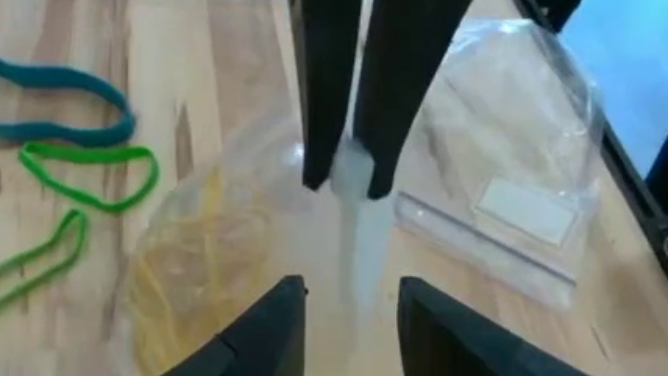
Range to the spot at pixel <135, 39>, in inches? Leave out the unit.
12.6
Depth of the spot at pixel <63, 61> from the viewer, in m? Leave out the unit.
0.301
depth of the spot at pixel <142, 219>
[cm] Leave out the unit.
25.0
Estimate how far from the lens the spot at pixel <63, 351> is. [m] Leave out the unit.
0.209
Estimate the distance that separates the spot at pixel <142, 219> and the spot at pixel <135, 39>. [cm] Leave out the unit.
13.5
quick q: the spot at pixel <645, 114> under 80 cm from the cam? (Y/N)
N
